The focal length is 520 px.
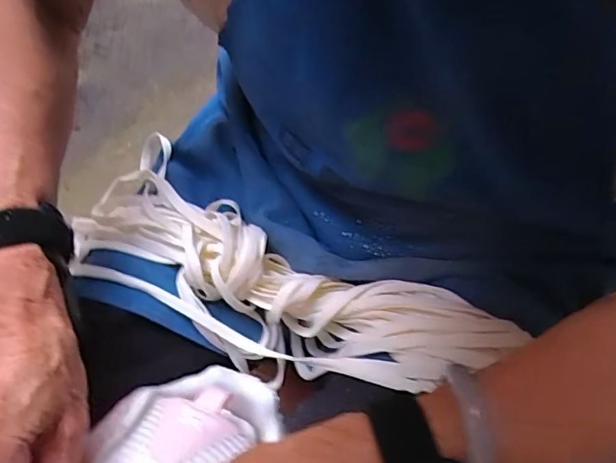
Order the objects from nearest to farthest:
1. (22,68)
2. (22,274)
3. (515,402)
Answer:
1. (515,402)
2. (22,274)
3. (22,68)

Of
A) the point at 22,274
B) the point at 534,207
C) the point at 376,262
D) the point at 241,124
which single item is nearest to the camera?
the point at 22,274

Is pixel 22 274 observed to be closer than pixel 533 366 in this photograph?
No

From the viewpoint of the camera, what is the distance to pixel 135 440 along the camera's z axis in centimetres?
28.6

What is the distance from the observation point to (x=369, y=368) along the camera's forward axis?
0.32m

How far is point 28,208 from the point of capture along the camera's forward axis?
10.25 inches

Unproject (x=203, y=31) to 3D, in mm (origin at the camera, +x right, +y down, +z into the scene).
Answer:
(-257, -490, 1274)

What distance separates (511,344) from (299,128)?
183mm

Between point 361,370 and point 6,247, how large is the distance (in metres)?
0.21

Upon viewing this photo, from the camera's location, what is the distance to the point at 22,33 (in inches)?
11.35

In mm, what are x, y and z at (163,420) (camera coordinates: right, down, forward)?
(-84, 109, 301)

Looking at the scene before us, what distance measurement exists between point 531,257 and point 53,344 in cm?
29.3

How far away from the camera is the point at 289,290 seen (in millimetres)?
349

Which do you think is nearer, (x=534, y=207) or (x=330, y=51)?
(x=330, y=51)

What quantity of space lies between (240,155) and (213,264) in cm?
9.0

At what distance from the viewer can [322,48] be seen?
0.26 m

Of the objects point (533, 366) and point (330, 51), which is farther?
point (330, 51)

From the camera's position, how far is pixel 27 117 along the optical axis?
282 millimetres

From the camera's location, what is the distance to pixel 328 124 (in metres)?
0.30

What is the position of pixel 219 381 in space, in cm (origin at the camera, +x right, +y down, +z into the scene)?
(-6.0, 10.1, 35.1)

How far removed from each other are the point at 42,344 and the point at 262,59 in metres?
0.19

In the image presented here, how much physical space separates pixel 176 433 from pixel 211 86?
3.417 feet

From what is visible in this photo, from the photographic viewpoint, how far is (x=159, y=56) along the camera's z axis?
1.22m
